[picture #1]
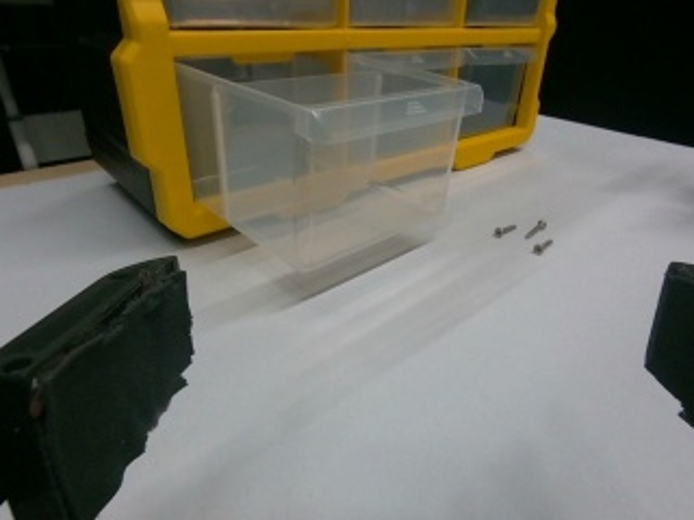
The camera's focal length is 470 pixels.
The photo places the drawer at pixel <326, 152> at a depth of 202 mm.
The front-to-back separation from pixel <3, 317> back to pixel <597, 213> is 129 mm.
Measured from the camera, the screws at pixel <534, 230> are 318 mm away.
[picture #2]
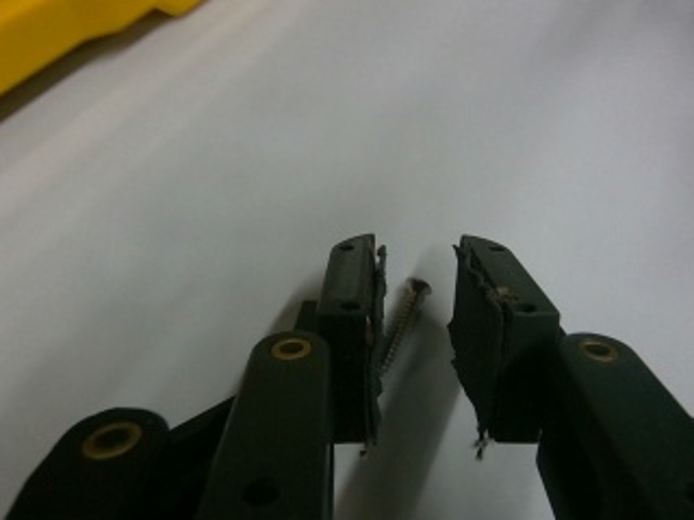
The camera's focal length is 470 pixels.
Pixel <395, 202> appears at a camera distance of 126 mm.
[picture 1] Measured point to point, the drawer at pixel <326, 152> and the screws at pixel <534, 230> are 183 mm apart.
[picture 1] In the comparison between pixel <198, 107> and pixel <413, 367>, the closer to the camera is pixel <413, 367>.
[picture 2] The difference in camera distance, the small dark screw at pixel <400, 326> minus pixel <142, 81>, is -35 mm.
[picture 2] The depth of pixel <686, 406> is 102 mm.
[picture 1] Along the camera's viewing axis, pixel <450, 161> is 265 mm out.
